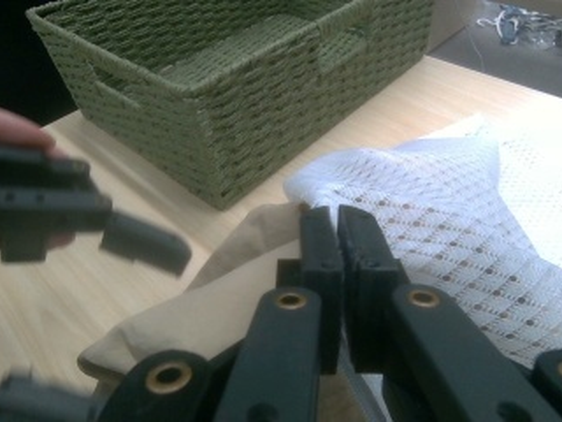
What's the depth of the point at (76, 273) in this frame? 31.8 cm
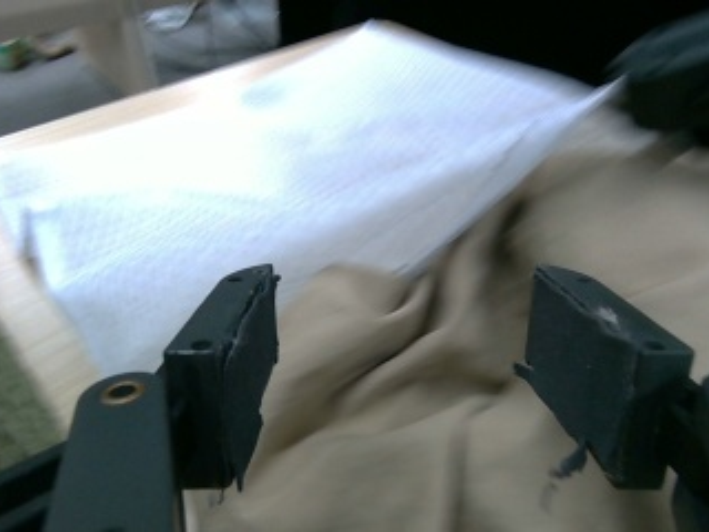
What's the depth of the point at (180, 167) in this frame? 37.8 cm
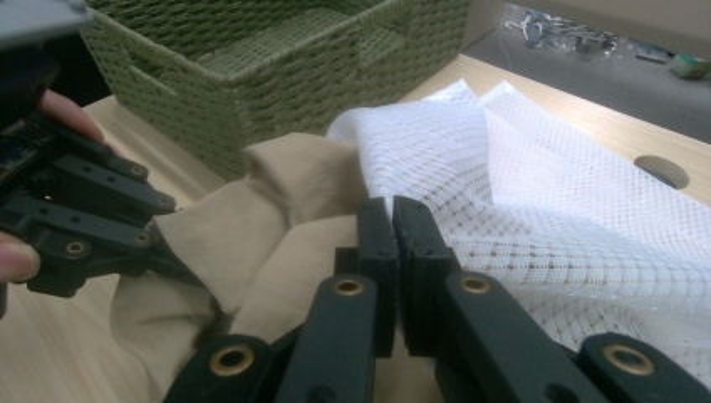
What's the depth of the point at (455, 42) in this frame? 48.2 cm
